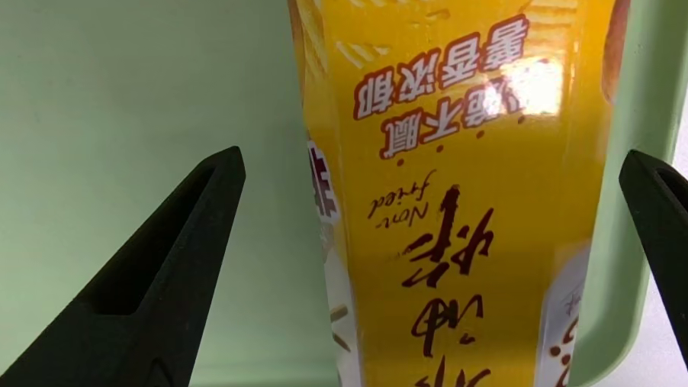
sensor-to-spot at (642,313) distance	16.7 cm
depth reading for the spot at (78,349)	7.0 cm
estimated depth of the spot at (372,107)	8.5 cm
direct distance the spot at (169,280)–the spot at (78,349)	1.6 cm
